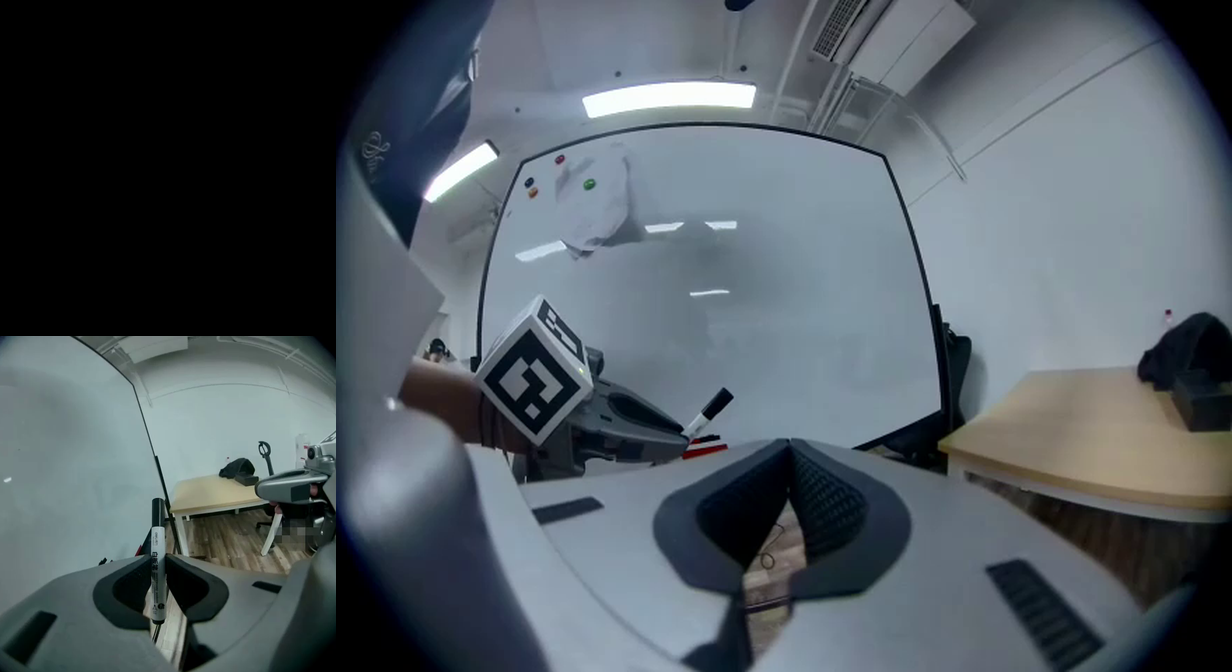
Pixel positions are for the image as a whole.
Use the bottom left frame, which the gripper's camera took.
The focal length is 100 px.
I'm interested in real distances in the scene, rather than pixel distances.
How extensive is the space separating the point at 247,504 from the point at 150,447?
777mm

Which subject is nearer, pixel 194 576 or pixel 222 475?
pixel 194 576

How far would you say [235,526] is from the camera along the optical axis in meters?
1.43

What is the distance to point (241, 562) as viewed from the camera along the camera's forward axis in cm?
91.3

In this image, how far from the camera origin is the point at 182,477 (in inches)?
65.64

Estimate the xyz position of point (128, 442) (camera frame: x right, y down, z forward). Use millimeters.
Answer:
(-152, -254, 352)

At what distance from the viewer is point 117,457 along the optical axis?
0.28 m

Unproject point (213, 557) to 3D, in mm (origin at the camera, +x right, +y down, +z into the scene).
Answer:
(541, 624, 1073)

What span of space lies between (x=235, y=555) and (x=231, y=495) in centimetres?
77.6

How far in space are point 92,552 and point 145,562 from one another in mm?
152

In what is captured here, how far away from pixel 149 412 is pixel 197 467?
118.6 cm

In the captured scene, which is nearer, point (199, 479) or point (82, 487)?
point (82, 487)

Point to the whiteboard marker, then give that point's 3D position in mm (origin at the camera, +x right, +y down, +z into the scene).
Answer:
[157, 533], at (-13, 37, 120)

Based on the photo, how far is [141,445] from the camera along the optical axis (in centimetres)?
46.9

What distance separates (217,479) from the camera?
4.078 feet

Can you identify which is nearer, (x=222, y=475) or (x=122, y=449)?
(x=122, y=449)

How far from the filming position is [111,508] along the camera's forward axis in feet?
0.77

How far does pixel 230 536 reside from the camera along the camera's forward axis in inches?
50.98
